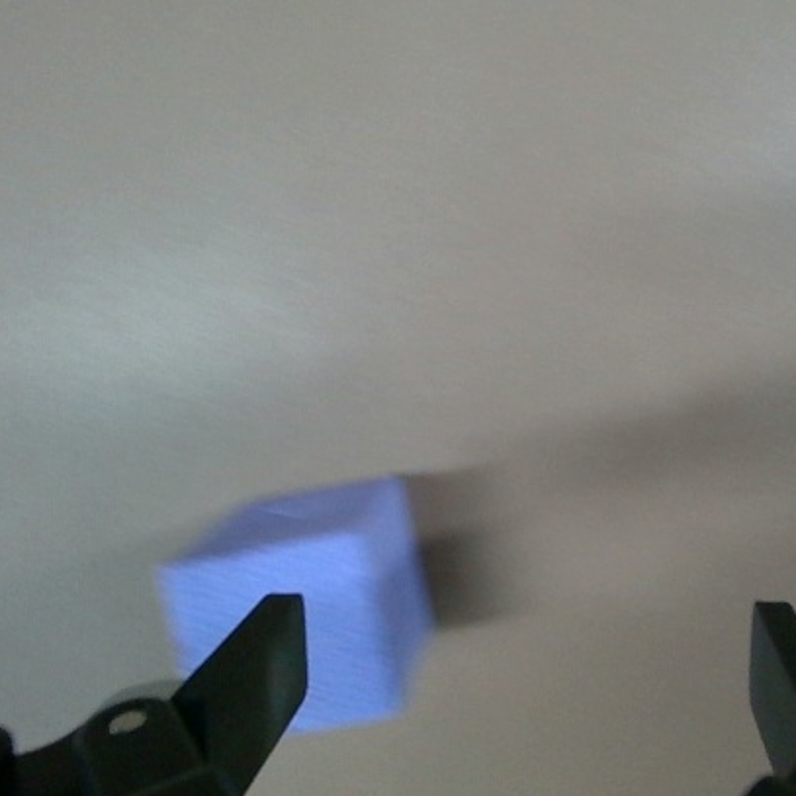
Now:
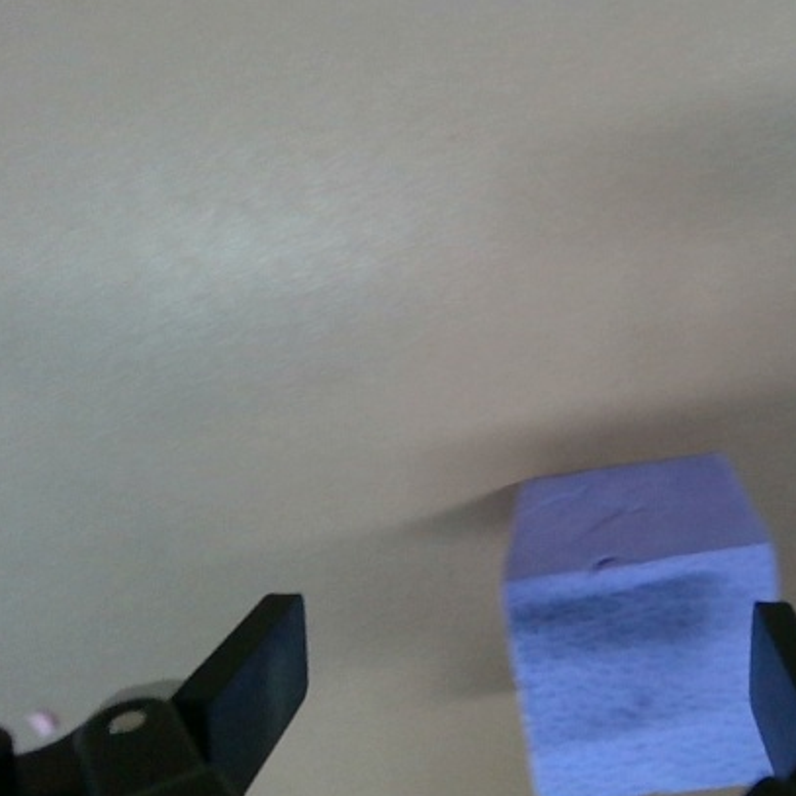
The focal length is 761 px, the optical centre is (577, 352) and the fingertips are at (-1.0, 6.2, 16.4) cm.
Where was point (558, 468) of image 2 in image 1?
[271, 491]
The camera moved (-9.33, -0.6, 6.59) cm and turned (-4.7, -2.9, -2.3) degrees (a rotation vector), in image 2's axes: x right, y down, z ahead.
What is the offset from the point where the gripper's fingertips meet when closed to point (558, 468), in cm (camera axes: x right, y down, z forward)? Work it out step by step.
In image 1: (271, 491)
Lens distortion: small
With the camera's turn undone = (271, 491) rotated by (4.7, 2.9, 2.3) degrees = (314, 414)
Disparity in x = 314 - 558 = -244 px
Pixels from centre = 314 - 577 = -263 px
Depth = (focal length × move right - pixels from centre × move ahead) / disparity = (761 × (-9.33) - (-263) × 6.59) / (-244) = (-7100.13 - (-1733.17)) / (-244) = -5366.96 / (-244) = 22.0 cm
Right of the camera = (x - centre x) × depth / focal length = (558 - 577) × 22.0 / 761 = -0.5 cm
Down from the camera = (y - centre y) × depth / focal length = (468 - 352) × 22.0 / 761 = 3.4 cm
Offset = (right, down, depth) - fingertips = (-0.5, 3.4, 22.0) - (-1.0, 6.2, 16.4) = (0.5, -2.8, 5.6) cm
Would closing now pinch that exact spot? no
